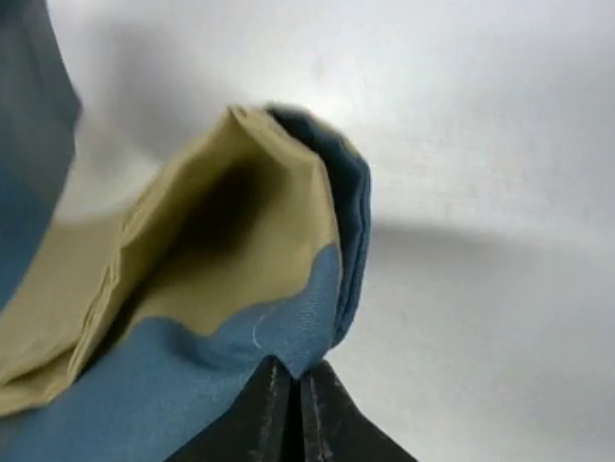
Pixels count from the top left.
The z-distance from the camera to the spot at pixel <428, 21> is 0.381 metres.
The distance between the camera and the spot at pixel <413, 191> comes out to 0.385 metres.
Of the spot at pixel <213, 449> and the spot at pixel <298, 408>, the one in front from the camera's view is the spot at pixel <213, 449>.
